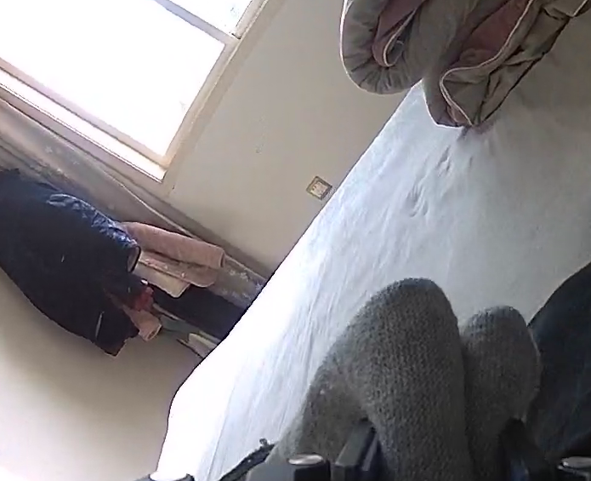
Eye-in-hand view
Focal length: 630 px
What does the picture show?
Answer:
It shows a tilted view of a bedroom-like space, with a grey knitted item and a folded quilt on a pale sheet near a bright window.
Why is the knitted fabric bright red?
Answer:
The knitted fabric is grey, not bright red.
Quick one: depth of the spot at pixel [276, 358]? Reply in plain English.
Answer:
I'd say 1.2 meters.
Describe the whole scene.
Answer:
The view is tilted and shows a pale sheet with a grey knitted item in the foreground and a folded grey and pinkish quilt at the top right. Behind it is a light wall with a bright window and a small socket or switch plate. On the left are a dark jacket-like garment and some pink fabric.
